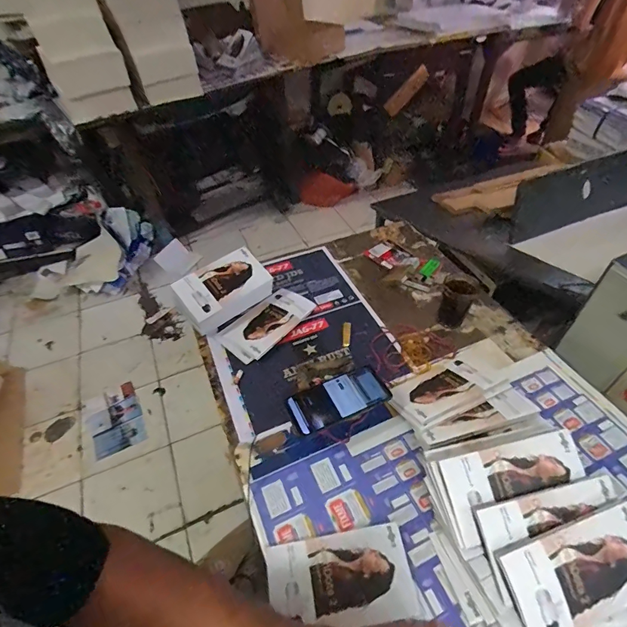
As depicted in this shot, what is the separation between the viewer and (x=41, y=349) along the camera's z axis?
1.804 m

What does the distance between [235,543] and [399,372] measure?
1.243 feet

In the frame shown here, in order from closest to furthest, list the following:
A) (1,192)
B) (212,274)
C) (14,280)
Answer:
(212,274), (1,192), (14,280)

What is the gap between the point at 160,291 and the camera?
197.9 centimetres

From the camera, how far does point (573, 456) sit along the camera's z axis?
19.48 inches

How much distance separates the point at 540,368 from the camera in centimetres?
69.7

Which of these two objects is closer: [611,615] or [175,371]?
[611,615]

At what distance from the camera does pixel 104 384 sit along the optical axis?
5.295ft

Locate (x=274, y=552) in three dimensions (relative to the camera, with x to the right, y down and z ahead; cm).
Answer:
(-5.0, 31.3, 50.4)

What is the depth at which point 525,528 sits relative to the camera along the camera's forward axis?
453mm

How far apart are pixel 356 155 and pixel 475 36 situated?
85.5 centimetres

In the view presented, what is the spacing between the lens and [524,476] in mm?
483

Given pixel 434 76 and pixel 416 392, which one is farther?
pixel 434 76

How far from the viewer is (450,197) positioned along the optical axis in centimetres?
144.7

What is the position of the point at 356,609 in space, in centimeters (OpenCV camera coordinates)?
(5.2, 35.7, 46.4)

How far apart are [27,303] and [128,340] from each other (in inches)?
29.30

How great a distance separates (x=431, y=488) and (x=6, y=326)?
222.2 centimetres

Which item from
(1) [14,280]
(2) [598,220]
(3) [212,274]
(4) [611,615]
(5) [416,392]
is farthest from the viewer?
(1) [14,280]

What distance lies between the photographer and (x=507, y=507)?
18.20 inches

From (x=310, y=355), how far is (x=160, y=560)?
0.410 meters

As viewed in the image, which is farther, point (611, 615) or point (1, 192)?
point (1, 192)

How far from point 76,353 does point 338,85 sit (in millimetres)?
1998

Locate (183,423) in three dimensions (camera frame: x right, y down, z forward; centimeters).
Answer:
(-49.1, 41.6, 145.4)
